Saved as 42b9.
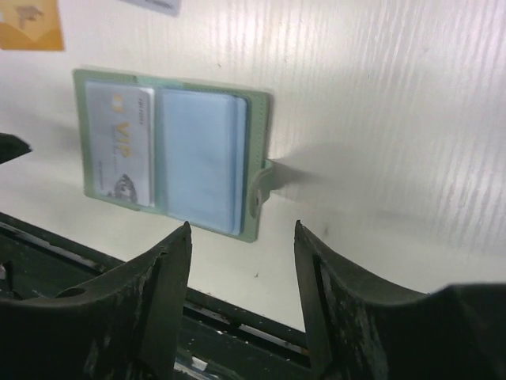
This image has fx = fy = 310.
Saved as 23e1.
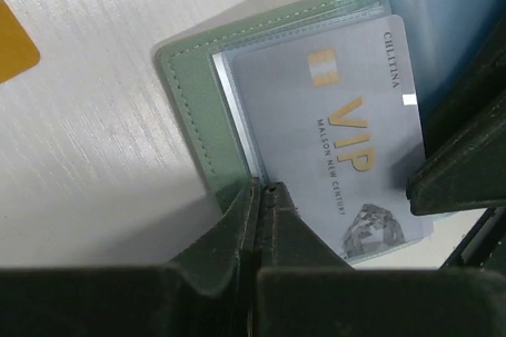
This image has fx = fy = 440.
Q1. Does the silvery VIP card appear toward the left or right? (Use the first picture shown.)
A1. left

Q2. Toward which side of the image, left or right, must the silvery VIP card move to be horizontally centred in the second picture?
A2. left

